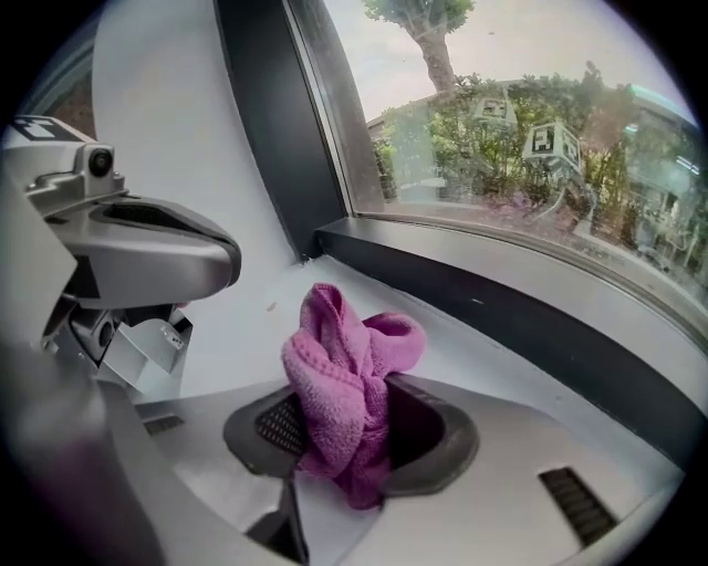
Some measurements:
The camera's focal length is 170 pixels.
Which of the spot at (440, 268) or the spot at (379, 181) is the shorter distance from the camera? Answer: spot at (440, 268)
What's the distance between the spot at (496, 329) and the spot at (419, 259)? Use centimeters. Just the number. Answer: 7.9
what is distance between the spot at (440, 268) and the spot at (422, 237)
Use centimeters. Just the number. Answer: 5.2
Estimate how far from the lens the spot at (257, 227) is. Use centimeters. Just the number. Answer: 25.9
Of the spot at (479, 334) and the spot at (422, 237), which lies nearer to the camera? Answer: spot at (479, 334)
The spot at (496, 329) or the spot at (419, 259), farther from camera? Answer: spot at (419, 259)
Judging from the image, how far is the spot at (379, 181) from the spot at (479, 334)? Use centimeters. Just the number. Answer: 26.4
